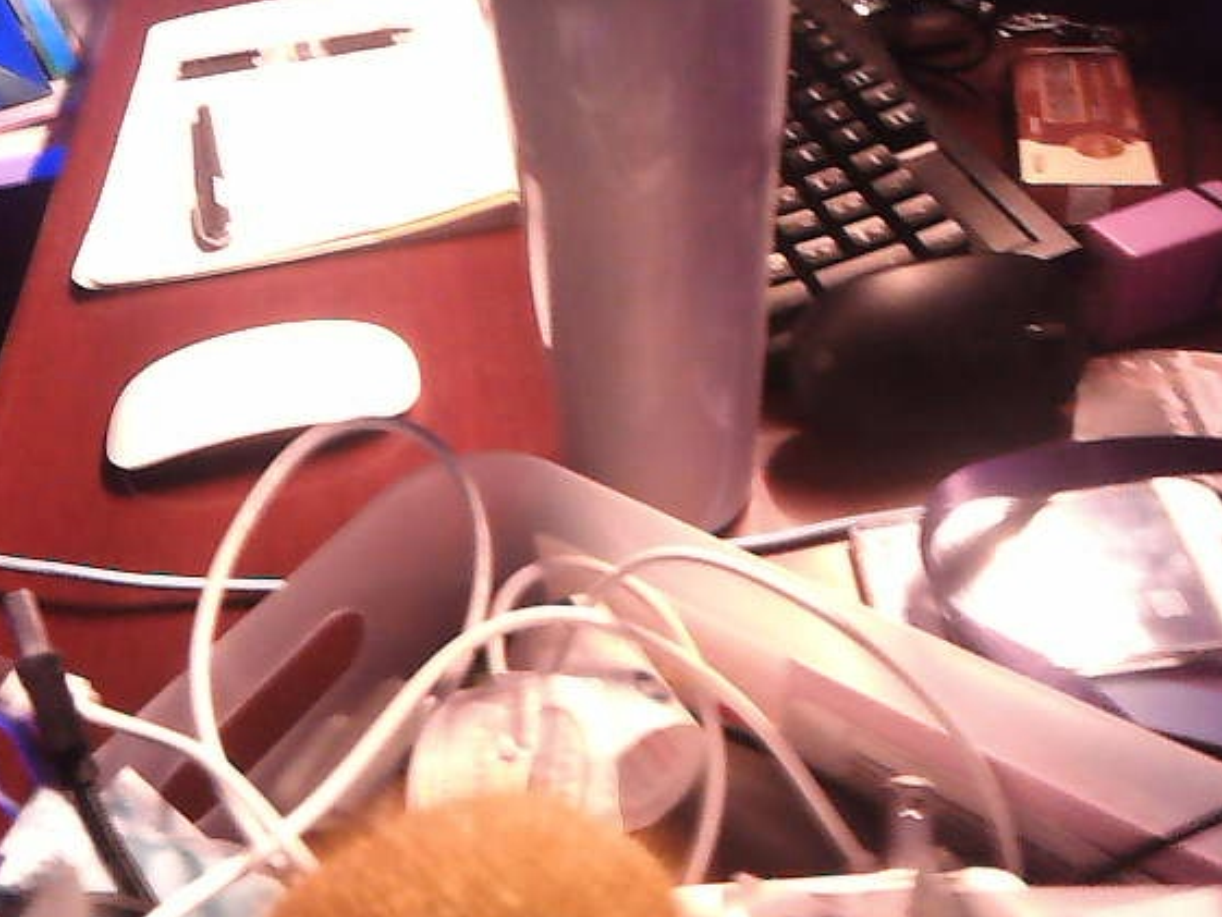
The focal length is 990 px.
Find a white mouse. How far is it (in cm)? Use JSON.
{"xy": [262, 388], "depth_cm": 37.4}
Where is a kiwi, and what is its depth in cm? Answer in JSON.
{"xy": [465, 905], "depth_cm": 13.0}
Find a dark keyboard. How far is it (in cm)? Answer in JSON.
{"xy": [883, 168], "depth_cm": 38.8}
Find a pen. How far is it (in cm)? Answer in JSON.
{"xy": [345, 49], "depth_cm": 58.7}
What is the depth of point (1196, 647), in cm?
26.6
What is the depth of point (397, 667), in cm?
24.0
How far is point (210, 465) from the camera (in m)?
0.36
